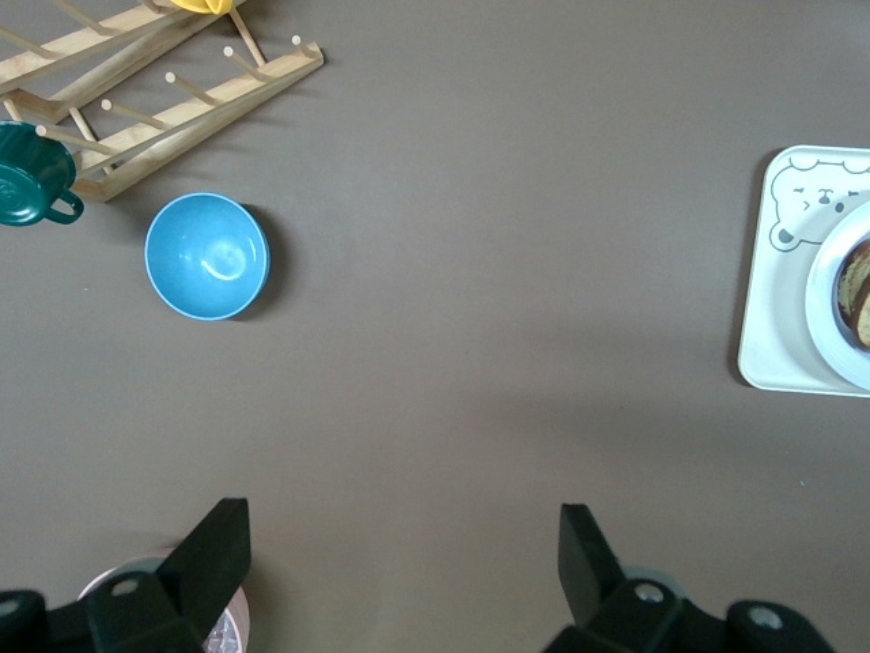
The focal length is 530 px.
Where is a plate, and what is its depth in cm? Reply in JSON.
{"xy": [827, 305], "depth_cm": 57.3}
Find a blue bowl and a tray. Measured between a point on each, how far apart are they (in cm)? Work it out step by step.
Blue bowl: at (207, 256), depth ≈ 59.8 cm
Tray: at (775, 327), depth ≈ 59.0 cm
Gap across the image ≈ 64.8 cm
Depth gap = 59.8 - 59.0 = 0.8 cm
Total distance = √(gap across the image² + depth gap²) = √(64.8² + 0.8²) = 64.8 cm
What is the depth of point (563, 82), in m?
0.572
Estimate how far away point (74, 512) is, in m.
0.661
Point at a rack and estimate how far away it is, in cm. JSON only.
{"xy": [185, 119], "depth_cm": 54.2}
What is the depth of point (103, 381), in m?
0.639
